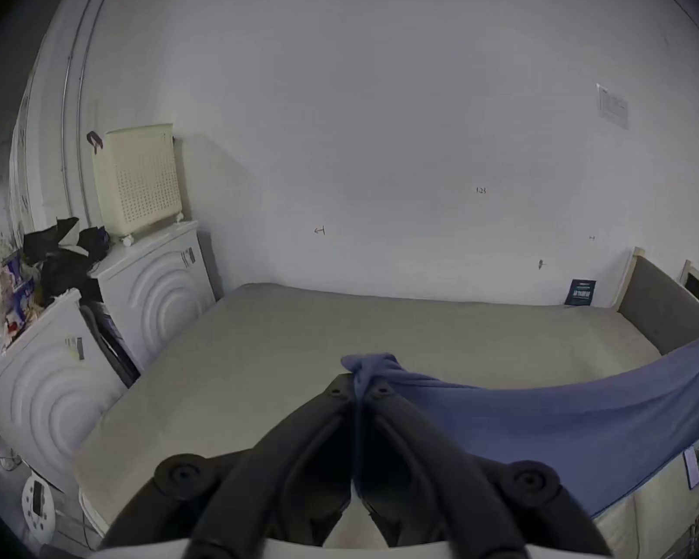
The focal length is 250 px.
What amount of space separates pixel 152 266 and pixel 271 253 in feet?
1.785

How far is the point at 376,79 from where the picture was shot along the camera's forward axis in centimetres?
69.5

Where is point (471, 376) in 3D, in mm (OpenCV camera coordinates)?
(353, 285, 628)

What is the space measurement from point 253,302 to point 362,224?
1.855 ft

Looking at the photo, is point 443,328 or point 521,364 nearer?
point 521,364

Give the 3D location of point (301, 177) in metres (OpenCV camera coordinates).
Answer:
(-0.196, -0.413, 0.933)

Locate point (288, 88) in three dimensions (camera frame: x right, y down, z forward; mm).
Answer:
(-251, -750, 765)

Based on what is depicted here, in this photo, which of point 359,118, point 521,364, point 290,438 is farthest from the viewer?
point 359,118

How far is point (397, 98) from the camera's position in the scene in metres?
0.716

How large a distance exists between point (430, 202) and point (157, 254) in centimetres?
110.2

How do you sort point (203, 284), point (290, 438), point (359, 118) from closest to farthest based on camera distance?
point (290, 438), point (359, 118), point (203, 284)

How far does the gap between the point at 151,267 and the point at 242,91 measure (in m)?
0.820

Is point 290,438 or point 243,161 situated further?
point 243,161

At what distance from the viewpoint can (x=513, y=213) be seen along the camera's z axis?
2.652 feet

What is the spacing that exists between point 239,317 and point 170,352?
30.9 centimetres

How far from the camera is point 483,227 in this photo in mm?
864

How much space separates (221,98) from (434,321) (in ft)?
4.351

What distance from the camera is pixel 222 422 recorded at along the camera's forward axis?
20.14 inches

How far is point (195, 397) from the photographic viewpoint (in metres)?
0.570

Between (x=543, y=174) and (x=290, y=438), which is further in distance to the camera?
(x=543, y=174)

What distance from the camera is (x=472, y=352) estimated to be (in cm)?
71.5

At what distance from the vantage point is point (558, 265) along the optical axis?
843mm

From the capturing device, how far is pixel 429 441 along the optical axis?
6.3cm
